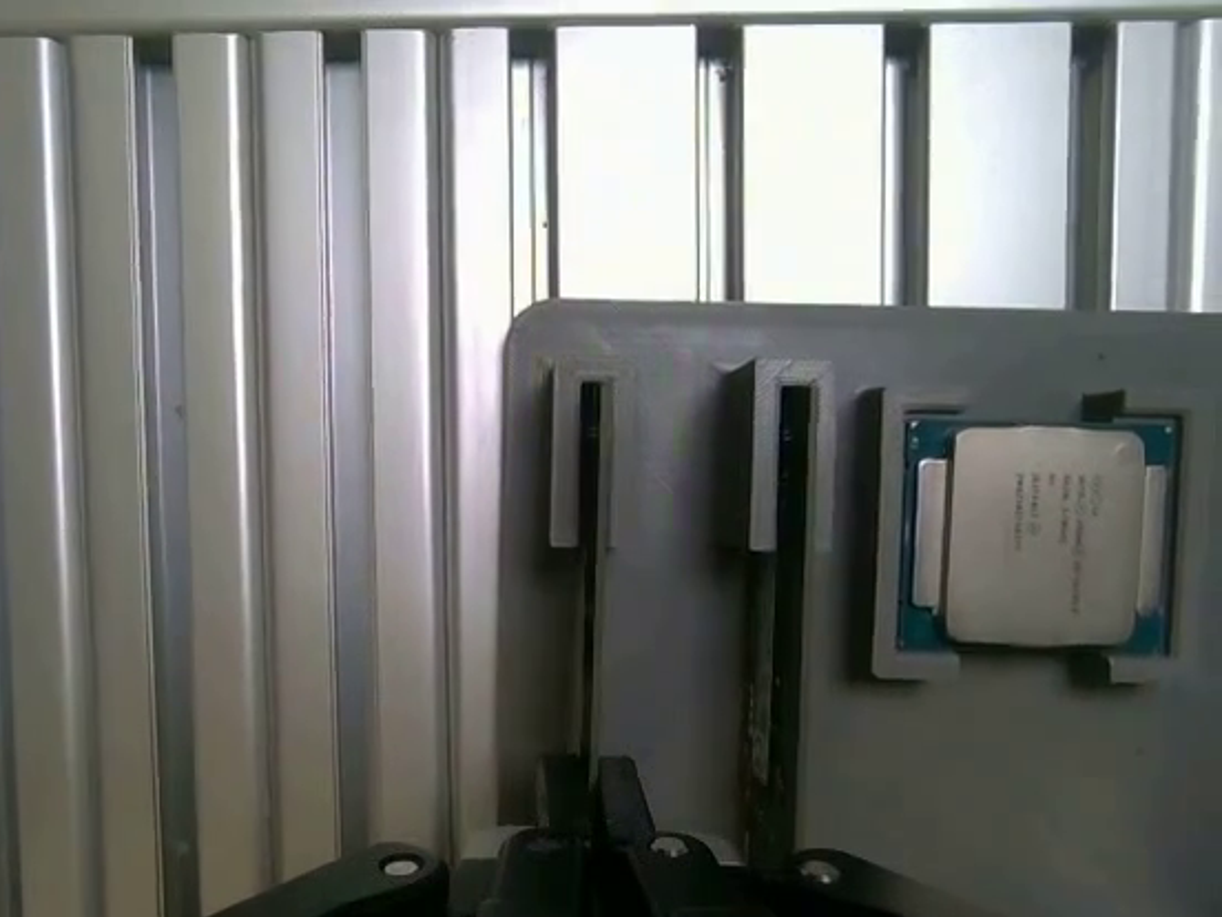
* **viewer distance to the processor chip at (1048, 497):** 17 cm
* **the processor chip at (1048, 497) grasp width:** 4 cm
